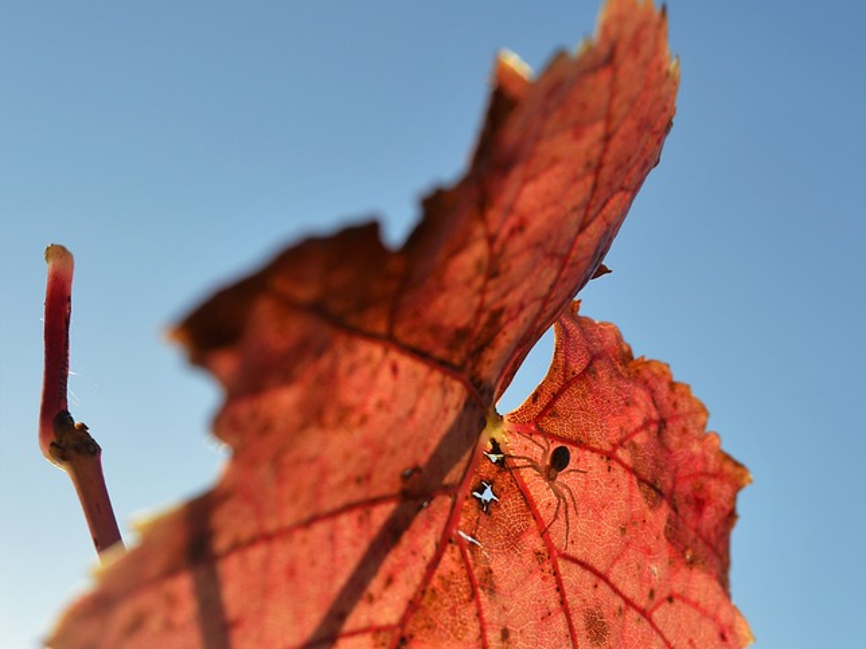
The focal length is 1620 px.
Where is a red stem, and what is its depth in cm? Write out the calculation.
Pixel: (59, 415)
Opposite edges: (49, 247), (97, 550)
Apparent size = sqrt((97 - 49)**2 + (550 - 247)**2) = 307 px
Actual size ~ 2.8 cm
Depth = focal length * actual size / apparent size = 1620 * 2.8 / 307 = 14.8 cm
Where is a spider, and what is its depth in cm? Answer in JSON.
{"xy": [553, 481], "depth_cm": 17.4}
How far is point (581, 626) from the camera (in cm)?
17.0
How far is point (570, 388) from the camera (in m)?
0.179
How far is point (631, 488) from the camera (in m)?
0.177
